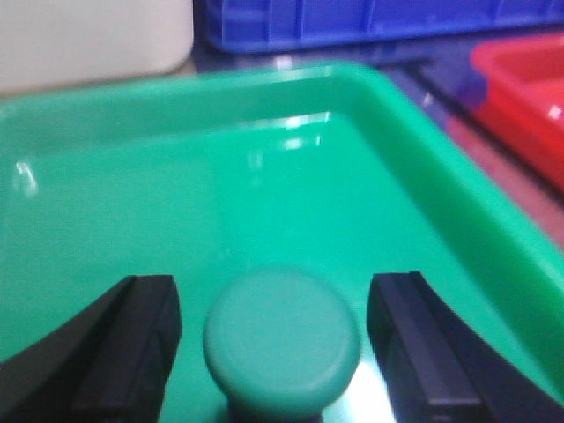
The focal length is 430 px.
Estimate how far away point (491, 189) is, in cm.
21.1
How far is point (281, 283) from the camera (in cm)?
10.9
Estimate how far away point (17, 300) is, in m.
0.20
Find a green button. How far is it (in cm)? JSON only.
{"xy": [283, 339], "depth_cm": 10.1}
